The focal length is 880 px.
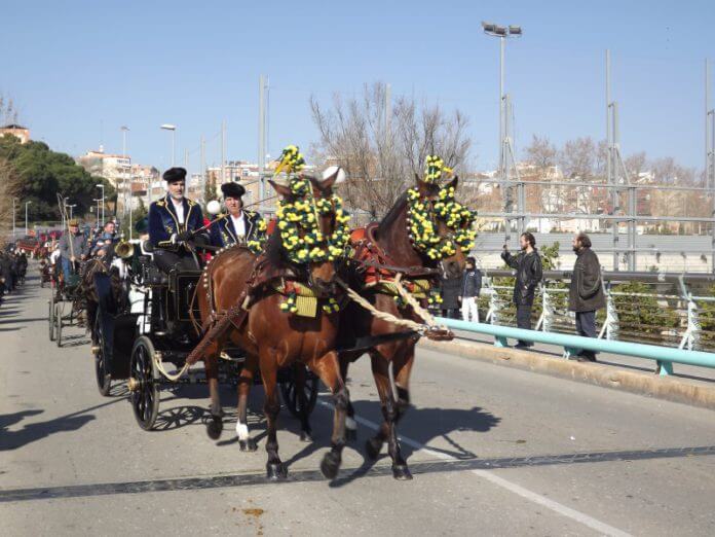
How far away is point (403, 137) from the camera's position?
29.9 metres

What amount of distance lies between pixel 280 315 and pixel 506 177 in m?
20.1

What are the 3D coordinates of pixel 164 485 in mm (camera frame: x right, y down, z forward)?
(-1525, 1712, 6973)

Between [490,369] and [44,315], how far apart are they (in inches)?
693

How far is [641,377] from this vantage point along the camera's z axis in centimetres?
1216

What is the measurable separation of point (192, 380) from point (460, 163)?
21457 mm

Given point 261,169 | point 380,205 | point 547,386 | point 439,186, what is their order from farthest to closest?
point 380,205 > point 261,169 > point 547,386 > point 439,186

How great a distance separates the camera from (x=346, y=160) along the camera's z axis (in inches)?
1175

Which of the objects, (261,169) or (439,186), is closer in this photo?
(439,186)

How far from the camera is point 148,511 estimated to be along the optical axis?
625 cm

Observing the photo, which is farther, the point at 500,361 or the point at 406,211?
the point at 500,361

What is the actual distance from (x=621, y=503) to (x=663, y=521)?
0.43 metres

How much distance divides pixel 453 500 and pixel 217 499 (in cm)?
176

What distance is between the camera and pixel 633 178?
58.3 meters

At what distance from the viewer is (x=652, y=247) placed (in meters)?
29.0

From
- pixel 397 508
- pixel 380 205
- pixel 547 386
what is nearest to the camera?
pixel 397 508

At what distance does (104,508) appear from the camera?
634cm

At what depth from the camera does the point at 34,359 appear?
52.1 ft

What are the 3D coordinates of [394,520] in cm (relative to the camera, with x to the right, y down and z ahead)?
(26, 172, 604)

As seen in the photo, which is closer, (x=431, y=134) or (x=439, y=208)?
(x=439, y=208)

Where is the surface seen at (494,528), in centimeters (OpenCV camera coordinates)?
(91, 172, 585)

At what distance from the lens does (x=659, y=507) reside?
6352 millimetres

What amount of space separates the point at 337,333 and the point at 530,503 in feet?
7.31
